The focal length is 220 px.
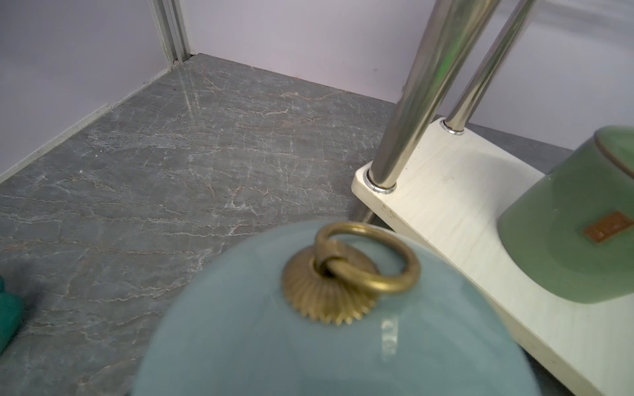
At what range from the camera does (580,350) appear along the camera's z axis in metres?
0.135

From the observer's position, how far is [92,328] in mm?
153

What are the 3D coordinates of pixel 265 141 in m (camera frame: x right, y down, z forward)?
(-0.075, -0.070, 0.308)

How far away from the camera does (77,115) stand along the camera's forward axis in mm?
314

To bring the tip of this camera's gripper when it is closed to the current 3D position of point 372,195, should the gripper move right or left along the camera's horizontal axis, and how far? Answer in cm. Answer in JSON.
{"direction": "right", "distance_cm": 4.5}

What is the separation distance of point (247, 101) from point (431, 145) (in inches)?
11.19

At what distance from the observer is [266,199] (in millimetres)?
247

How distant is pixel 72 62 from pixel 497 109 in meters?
0.708

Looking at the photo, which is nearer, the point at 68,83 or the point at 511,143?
the point at 68,83

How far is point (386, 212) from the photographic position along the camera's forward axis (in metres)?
0.184

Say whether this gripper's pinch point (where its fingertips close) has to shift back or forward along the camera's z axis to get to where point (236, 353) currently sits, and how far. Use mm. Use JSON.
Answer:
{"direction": "back", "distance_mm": 32}

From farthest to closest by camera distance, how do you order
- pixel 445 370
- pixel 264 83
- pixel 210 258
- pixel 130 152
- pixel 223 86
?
pixel 264 83 → pixel 223 86 → pixel 130 152 → pixel 210 258 → pixel 445 370

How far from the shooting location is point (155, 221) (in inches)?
8.20

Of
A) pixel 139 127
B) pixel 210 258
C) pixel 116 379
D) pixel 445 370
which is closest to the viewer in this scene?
pixel 445 370

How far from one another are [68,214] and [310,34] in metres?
0.422

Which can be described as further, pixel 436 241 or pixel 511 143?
pixel 511 143

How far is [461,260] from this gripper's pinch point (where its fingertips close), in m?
0.123

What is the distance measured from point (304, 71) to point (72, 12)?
334mm

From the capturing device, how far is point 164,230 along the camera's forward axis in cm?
20.5

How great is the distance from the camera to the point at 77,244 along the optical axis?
18.5 cm

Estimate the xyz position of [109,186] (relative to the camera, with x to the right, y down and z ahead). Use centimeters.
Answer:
(-21.2, -0.8, 22.3)

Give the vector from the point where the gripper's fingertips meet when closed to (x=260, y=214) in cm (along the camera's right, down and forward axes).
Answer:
(-6.2, -3.2, 13.8)

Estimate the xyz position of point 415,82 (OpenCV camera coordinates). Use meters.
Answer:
(0.058, -0.064, 0.134)

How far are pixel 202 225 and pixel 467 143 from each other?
1.012 feet

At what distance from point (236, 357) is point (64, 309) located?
186 millimetres

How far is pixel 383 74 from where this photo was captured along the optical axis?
439 mm

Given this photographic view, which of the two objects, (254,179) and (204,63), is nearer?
(254,179)
